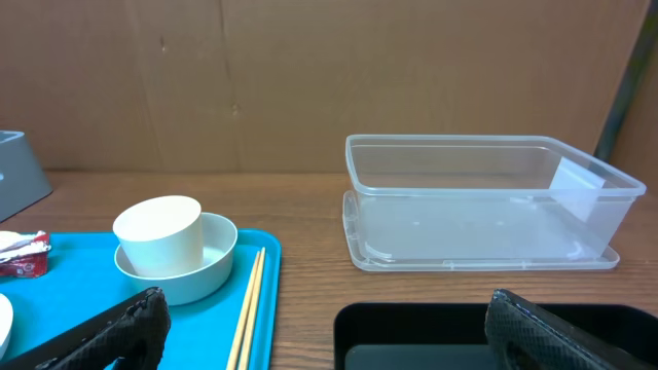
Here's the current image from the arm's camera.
### If I flick the white cup sideways toward whichever left-or-right border of the image is closest, does it go left or right?
left

### To slide the small white bowl at pixel (188, 287) to the horizontal centre of the photo, which way should it move, left or right?
right

### Would pulling the white cup to the left bring it closer to the centre of the photo?
no

